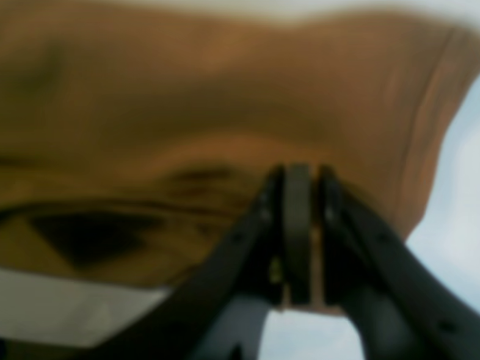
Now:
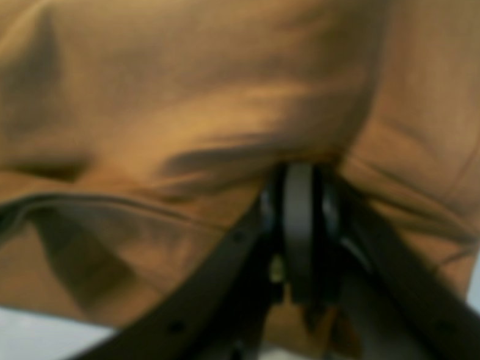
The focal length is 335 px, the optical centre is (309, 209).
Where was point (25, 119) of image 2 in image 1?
[4, 75]
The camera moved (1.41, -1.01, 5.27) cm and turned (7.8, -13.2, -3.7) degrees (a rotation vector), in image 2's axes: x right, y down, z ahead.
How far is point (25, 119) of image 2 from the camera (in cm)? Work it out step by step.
In image 1: (4, 75)
Lens distortion: small
Without the rotation = (4, 75) rotated by (-7.8, 13.2, 3.7) degrees = (137, 128)
Parallax in x = 137 - 25 = 112 px
Pixels from centre = 137 - 309 = -172 px
Depth = (focal length * move right - pixels from centre * move ahead) / parallax = (335 * 1.41 - (-172) * 5.27) / 112 = (472.35 - (-906.44)) / 112 = 1378.79 / 112 = 12.3 cm
